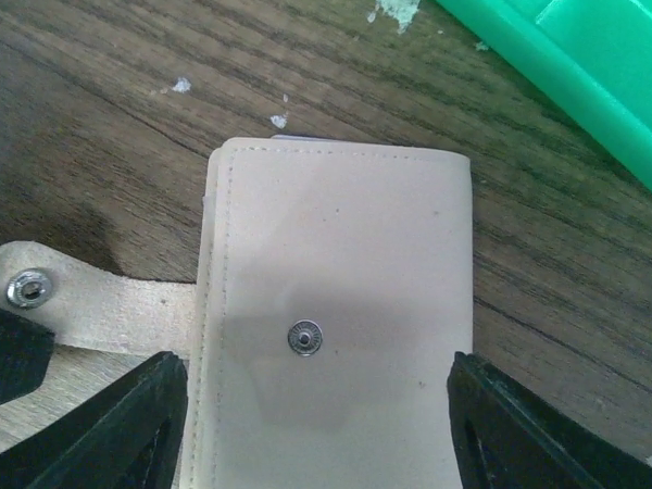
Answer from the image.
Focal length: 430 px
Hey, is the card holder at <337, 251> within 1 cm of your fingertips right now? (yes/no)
no

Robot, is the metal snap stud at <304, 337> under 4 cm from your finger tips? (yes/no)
yes

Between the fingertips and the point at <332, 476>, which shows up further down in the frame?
the point at <332, 476>

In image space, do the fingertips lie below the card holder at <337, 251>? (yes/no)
yes

